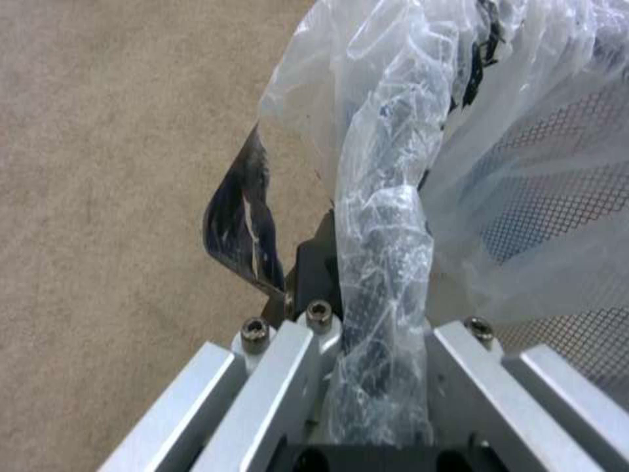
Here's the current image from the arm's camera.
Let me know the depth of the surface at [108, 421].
36.6 centimeters.
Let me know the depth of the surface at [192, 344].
41.3 centimeters.
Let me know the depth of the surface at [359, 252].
9.9 centimeters.
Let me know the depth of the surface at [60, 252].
43.4 centimeters.
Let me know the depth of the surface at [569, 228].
18.7 centimeters.
